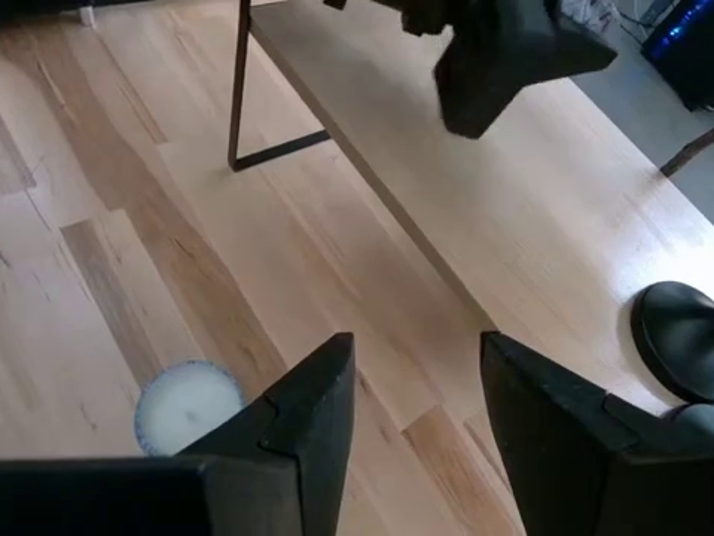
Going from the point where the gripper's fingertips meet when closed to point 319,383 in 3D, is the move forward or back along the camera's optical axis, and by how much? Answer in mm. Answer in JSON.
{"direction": "back", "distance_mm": 30}

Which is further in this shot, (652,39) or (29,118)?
(652,39)

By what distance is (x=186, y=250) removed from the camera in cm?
36.9

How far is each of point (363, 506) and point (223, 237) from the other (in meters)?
0.220

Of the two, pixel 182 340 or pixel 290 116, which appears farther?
pixel 290 116

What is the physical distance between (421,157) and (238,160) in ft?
0.681

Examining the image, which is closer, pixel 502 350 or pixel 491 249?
pixel 502 350

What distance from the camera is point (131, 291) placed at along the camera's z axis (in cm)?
34.4

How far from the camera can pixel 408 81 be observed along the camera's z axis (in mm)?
300

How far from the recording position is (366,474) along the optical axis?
0.323 metres

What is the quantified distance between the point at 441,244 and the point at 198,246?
0.208 meters

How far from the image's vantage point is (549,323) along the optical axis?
237mm

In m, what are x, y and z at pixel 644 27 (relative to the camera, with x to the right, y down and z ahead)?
(1.678, -1.402, 2.712)

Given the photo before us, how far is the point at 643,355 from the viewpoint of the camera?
24.1cm

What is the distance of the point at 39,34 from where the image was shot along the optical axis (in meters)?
0.433

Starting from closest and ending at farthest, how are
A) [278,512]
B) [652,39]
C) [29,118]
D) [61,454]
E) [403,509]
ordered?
[278,512] → [61,454] → [403,509] → [29,118] → [652,39]

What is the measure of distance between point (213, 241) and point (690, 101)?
2.848 meters

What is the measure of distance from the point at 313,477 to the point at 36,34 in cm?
51.3

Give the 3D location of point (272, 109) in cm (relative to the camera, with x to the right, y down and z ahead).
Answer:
(-8.0, -15.1, 46.4)

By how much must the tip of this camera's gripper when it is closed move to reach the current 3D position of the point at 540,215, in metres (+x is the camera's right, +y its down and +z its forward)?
(0.090, -0.049, 0.165)

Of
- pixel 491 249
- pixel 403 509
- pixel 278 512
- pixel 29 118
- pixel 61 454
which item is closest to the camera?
pixel 278 512

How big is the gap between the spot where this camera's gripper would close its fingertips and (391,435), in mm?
253

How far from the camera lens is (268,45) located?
11.42 inches

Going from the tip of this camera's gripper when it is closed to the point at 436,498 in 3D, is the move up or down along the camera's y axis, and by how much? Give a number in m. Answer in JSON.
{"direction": "down", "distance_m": 0.139}

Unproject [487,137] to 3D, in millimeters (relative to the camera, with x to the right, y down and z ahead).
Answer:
(80, -80, 294)

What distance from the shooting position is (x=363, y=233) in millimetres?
420

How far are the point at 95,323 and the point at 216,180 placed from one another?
147 millimetres
